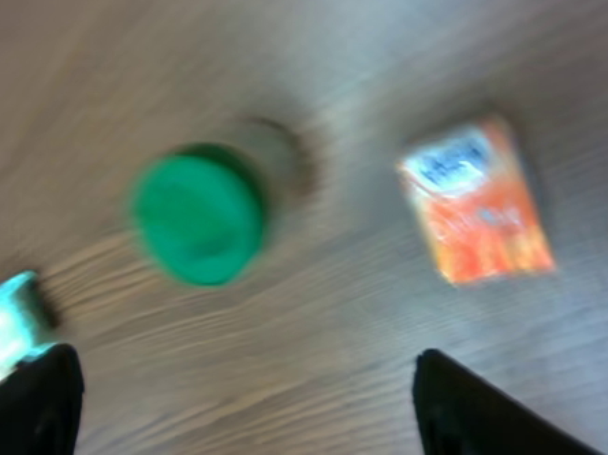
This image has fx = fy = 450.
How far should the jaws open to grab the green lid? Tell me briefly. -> About 2.5 in.
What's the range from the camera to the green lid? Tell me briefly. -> Somewhere near 7.8 in.
